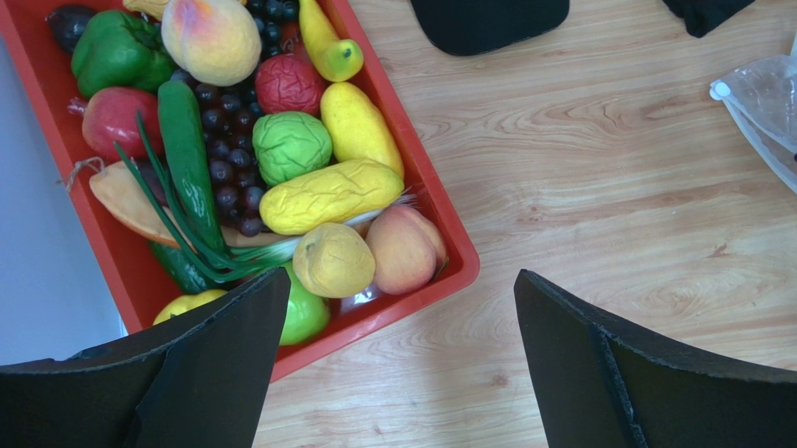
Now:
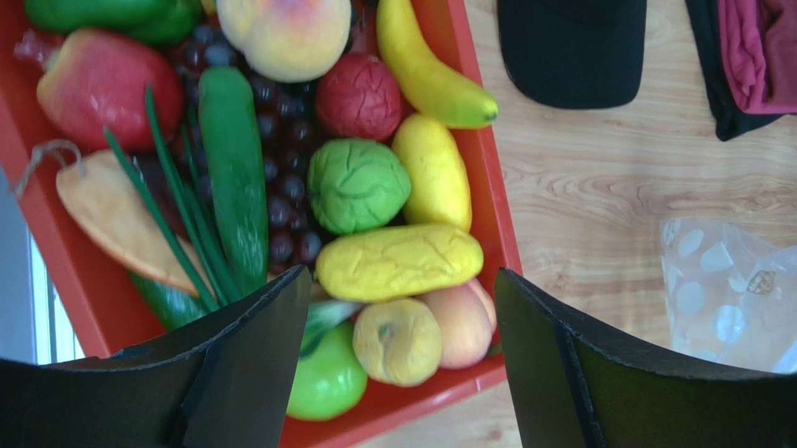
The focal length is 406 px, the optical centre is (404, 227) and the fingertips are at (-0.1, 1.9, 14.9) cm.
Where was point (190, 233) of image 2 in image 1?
[167, 200]
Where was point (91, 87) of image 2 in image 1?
[104, 118]
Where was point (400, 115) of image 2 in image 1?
[317, 88]
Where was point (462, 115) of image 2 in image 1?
[335, 64]
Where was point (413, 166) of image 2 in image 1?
[330, 122]
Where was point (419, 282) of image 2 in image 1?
[334, 204]
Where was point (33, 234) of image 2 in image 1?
[77, 214]
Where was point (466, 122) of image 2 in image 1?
[340, 68]
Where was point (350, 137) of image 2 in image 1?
[277, 112]
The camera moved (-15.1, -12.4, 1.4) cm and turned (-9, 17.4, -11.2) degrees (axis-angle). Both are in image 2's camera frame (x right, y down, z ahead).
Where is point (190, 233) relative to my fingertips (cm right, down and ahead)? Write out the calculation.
In image 1: (167, 200)
Lens distortion: small
With the camera's turn undone = (167, 200) rotated by (9, -17.4, 11.2) degrees = (-34, 41)
Shift in x = -34 - 190 = -224 px
Pixels from centre = -34 - 404 = -438 px
Depth = (focal length * move right - pixels from centre * move ahead) / shift = (406 * (-15.1) - (-438) * 1.4) / (-224) = (-6130.6 - (-613.2)) / (-224) = -5517.4 / (-224) = 24.6 cm
Right of the camera = (x - centre x) * depth / focal length = (190 - 404) * 24.6 / 406 = -13.0 cm
Down from the camera = (y - centre y) * depth / focal length = (233 - 227) * 24.6 / 406 = 0.4 cm
Offset = (right, down, depth) - fingertips = (-13.0, 0.4, 24.6) - (-0.1, 1.9, 14.9) = (-12.9, -1.5, 9.7) cm
Between the fingers? no
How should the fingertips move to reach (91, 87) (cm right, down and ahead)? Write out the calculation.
In image 1: (104, 118)
Lens distortion: small
With the camera's turn undone = (104, 118) rotated by (9, -17.4, 11.2) degrees = (-143, -111)
Shift in x = -143 - 91 = -234 px
Pixels from centre = -143 - 404 = -547 px
Depth = (focal length * move right - pixels from centre * move ahead) / shift = (406 * (-15.1) - (-547) * 1.4) / (-234) = (-6130.6 - (-765.8)) / (-234) = -5364.8 / (-234) = 22.9 cm
Right of the camera ≈ -17.9 cm
Down from the camera ≈ -8.1 cm
Offset = (right, down, depth) - fingertips = (-17.9, -8.1, 22.9) - (-0.1, 1.9, 14.9) = (-17.8, -10.0, 8.0) cm
Between the fingers? no
